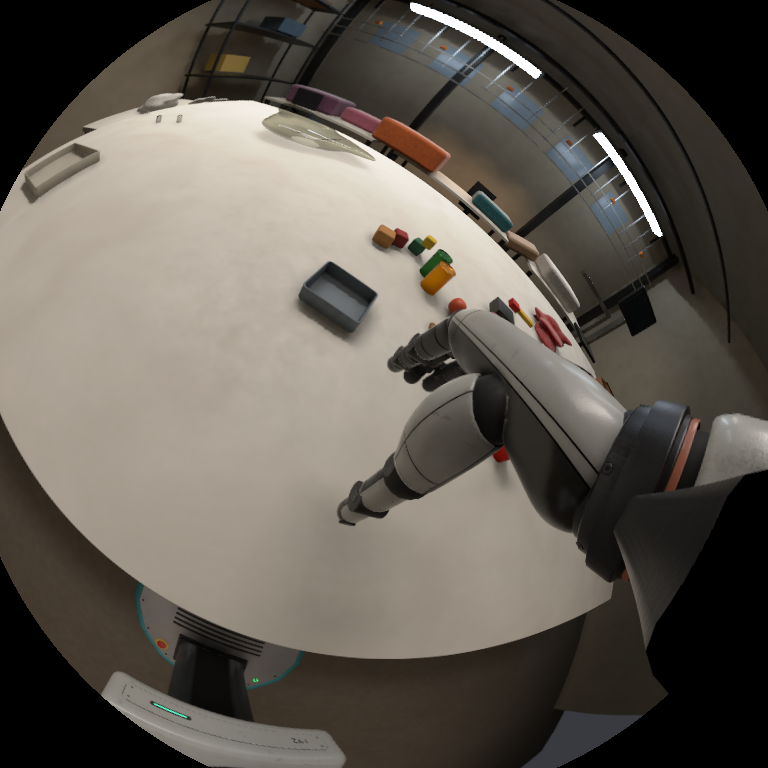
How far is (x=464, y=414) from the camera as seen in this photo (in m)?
0.099

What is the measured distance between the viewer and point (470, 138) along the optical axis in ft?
11.252

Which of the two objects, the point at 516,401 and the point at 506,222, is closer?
the point at 516,401

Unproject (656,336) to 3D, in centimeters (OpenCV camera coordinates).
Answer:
(588.7, -102.6, 311.9)

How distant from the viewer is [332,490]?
14.50 inches

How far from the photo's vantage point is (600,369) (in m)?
4.364

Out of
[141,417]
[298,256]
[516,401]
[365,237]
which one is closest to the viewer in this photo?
[516,401]

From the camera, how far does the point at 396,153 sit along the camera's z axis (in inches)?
92.27

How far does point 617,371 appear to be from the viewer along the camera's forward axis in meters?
3.896

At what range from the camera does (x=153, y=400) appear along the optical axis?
0.265 metres

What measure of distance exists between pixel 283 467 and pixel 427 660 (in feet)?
5.521

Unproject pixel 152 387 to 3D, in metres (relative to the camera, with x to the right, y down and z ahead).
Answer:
(-0.348, 0.005, 0.269)

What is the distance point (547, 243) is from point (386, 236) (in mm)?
6440

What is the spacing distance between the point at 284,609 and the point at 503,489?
57.2 cm

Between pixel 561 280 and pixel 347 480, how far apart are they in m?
4.157

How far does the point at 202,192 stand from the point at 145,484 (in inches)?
28.92

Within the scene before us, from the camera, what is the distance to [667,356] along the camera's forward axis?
2.755 metres

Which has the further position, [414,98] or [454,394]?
[414,98]

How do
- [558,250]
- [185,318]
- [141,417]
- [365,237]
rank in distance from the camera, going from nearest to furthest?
[141,417] → [185,318] → [365,237] → [558,250]

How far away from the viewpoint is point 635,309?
1860 mm

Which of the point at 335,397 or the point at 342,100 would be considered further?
the point at 342,100

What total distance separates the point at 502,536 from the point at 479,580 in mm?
135

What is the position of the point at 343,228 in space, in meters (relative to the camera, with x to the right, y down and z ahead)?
(-0.123, -0.473, 0.666)
